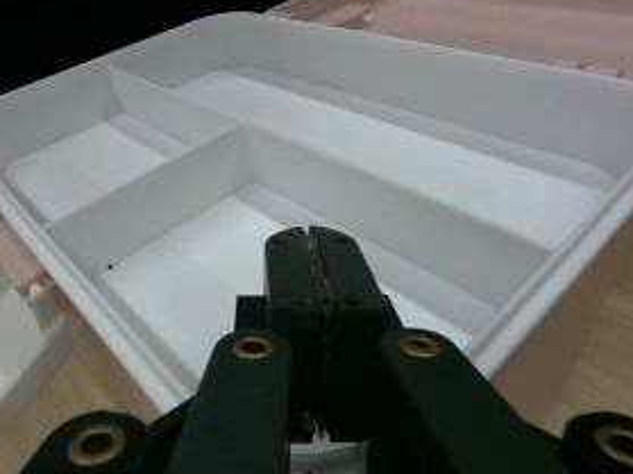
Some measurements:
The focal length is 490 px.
<question>How far away does the white divided tray located at (282, 180) sit from the point where this was shot?
A. 115mm
B. 169mm</question>
<answer>B</answer>
<question>Distance from pixel (475, 248) to the white divided tray located at (282, 180)?
A. 71mm
B. 18mm
C. 36mm
D. 9mm</question>
<answer>A</answer>
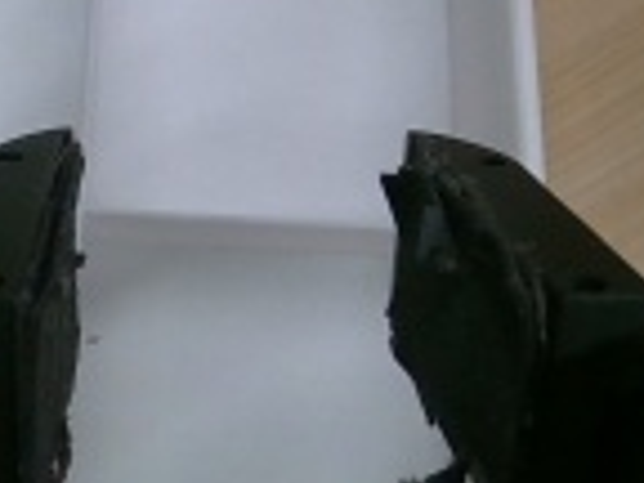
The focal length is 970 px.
<question>How far away does pixel (225, 105) sit from the point where this was shot?
A. 352mm
B. 59mm
C. 194mm
D. 107mm</question>
<answer>C</answer>
<question>Distance from pixel (212, 315) to pixel (225, 319) (mm)?</question>
<answer>3mm</answer>
